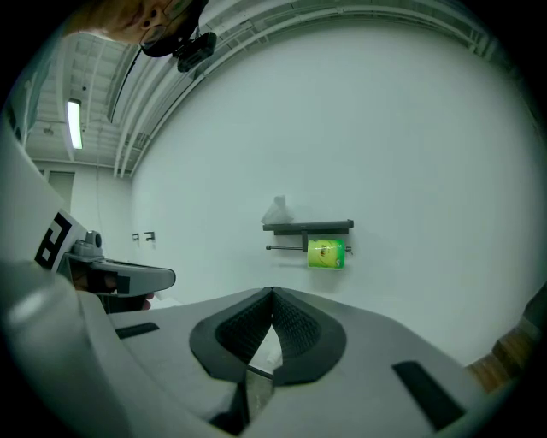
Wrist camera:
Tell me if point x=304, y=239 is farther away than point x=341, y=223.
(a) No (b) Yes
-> (b) Yes
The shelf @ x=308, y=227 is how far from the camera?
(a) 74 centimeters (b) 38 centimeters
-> (b) 38 centimeters
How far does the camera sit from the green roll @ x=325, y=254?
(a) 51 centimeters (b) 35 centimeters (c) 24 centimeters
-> (b) 35 centimeters
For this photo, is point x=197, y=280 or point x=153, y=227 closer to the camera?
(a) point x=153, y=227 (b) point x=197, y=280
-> (b) point x=197, y=280
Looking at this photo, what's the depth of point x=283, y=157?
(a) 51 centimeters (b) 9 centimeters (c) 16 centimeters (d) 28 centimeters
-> (a) 51 centimeters
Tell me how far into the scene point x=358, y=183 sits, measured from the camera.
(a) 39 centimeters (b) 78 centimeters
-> (a) 39 centimeters
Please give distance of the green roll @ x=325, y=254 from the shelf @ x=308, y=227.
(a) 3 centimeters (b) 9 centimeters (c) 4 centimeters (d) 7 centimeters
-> (b) 9 centimeters
